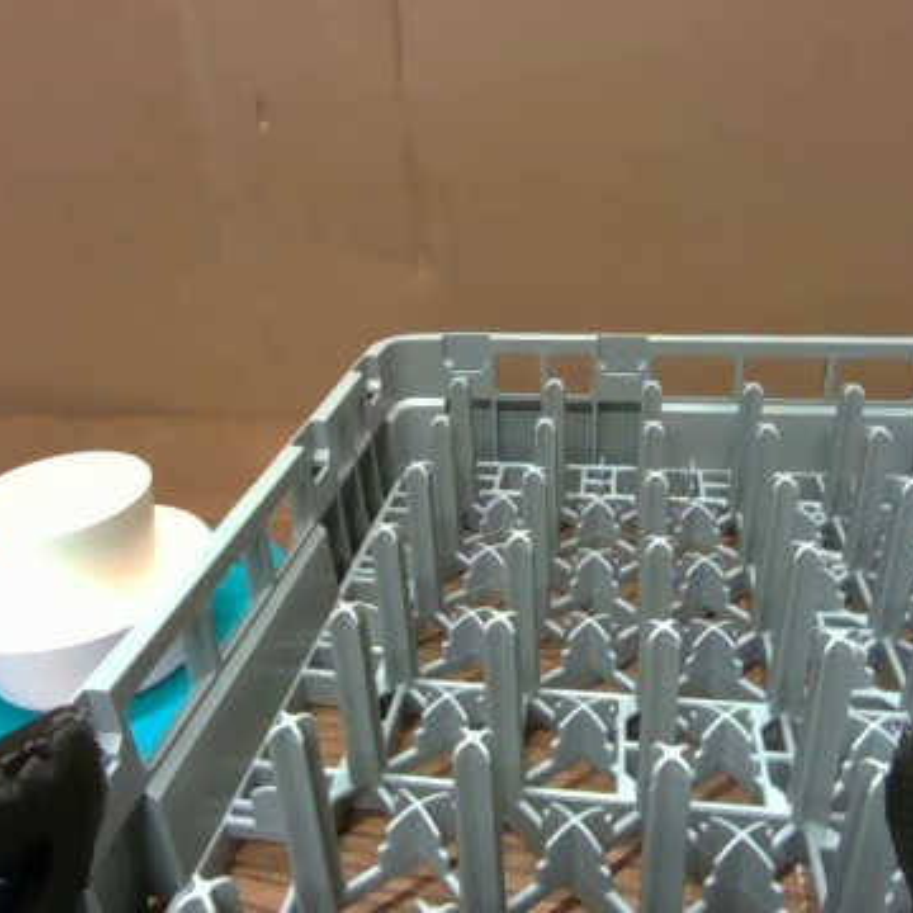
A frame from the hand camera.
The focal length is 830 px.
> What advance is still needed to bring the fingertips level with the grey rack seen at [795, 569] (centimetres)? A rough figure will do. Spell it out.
Twenty centimetres.
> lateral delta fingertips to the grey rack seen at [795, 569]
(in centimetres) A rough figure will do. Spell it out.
Right by twelve centimetres.
